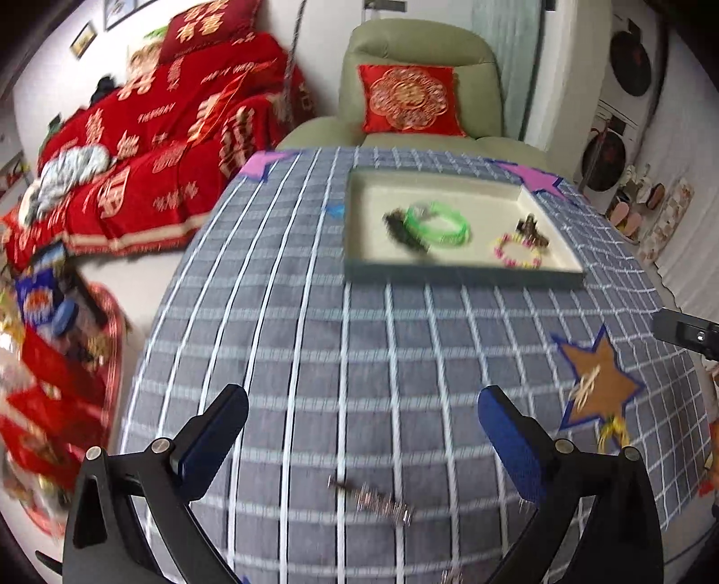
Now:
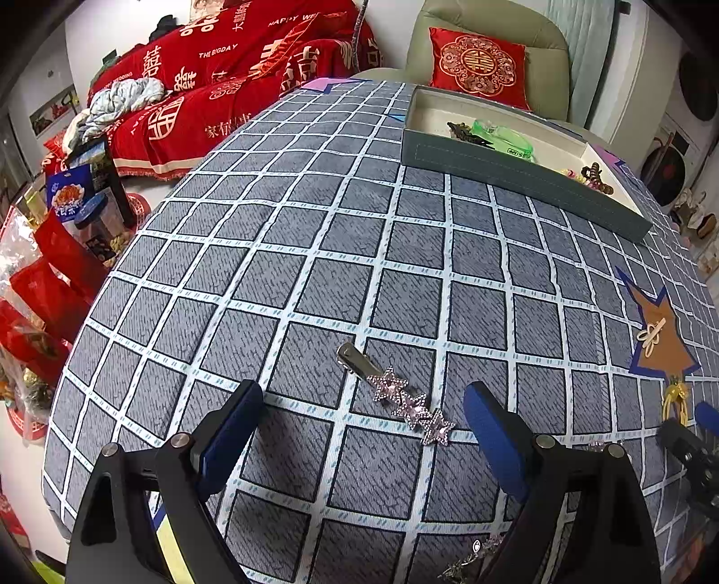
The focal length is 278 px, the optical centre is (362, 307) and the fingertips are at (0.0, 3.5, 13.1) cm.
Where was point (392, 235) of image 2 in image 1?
[348, 376]
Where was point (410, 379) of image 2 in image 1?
[379, 487]
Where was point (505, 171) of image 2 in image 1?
[440, 272]
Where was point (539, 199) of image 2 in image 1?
[474, 284]
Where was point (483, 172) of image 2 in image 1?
[419, 280]
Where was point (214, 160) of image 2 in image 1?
[179, 293]
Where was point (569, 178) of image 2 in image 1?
[500, 262]
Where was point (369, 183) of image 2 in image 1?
[321, 322]
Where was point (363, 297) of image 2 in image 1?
[336, 435]
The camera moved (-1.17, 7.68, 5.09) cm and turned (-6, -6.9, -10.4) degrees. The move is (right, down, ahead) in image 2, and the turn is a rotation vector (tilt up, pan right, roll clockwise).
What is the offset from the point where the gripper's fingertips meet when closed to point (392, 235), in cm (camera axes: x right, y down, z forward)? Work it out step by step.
Same point in image 1: (348, 376)
Lens distortion: small
Without the rotation = (348, 376) rotated by (6, 6.9, 10.4) degrees = (372, 345)
Disparity in y = 345 - 235 = 110 px
Pixels from centre = 345 - 307 = 38 px
Depth = (focal length × move down - pixels from centre × move ahead) / disparity = (278 × 7.68 - 38 × 5.09) / 110 = (2135.04 - 193.42) / 110 = 1941.62 / 110 = 17.7 cm
Right of the camera = (x - centre x) × depth / focal length = (392 - 362) × 17.7 / 278 = 1.9 cm
Down from the camera = (y - centre y) × depth / focal length = (235 - 307) × 17.7 / 278 = -4.6 cm
Offset = (right, down, depth) - fingertips = (1.9, -4.6, 17.7) - (0.0, 3.5, 13.1) = (1.9, -8.1, 4.6) cm
Is that point where the fingertips would close? no
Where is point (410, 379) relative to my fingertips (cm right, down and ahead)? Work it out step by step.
Same point in image 1: (379, 487)
Lens distortion: too large to triangulate
Depth by eye ≈ 12.2 cm
Right of the camera ≈ 2.2 cm
Down from the camera ≈ 3.3 cm
Offset = (right, down, depth) - fingertips = (2.2, 3.3, 12.2) - (0.0, 3.5, 13.1) = (2.2, -0.2, -0.9) cm
Is that point where the fingertips would close? maybe
